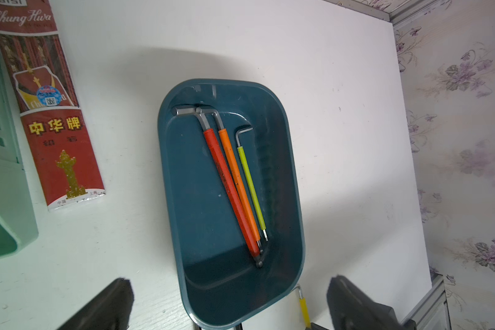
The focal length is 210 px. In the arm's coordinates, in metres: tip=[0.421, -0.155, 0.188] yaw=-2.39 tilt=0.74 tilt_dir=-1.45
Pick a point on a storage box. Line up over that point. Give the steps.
Storage box: pixel (291, 178)
Where the gripper would land: (172, 237)
Offset right in the image ≈ 0.156 m
Offset up in the image ≈ 0.057 m
Image right, in the arm's axes = (cos(yaw), sin(yaw)) = (cos(-2.39), sin(-2.39)) = (-0.731, -0.683)
Image up, in the arm's axes = (-sin(yaw), cos(yaw)) = (0.683, -0.731)
Move = offset right × image right + offset up × image up = 0.156 × (-0.731, -0.683) + 0.057 × (0.683, -0.731) = (-0.075, -0.148) m
Goal = tip + move = (0.421, -0.155) + (-0.075, -0.148) = (0.346, -0.303) m
Distance to move = √((-0.075)² + (-0.148)²) = 0.166 m
Lined up already (within 0.02 m)? 0.166 ≥ 0.02, so no
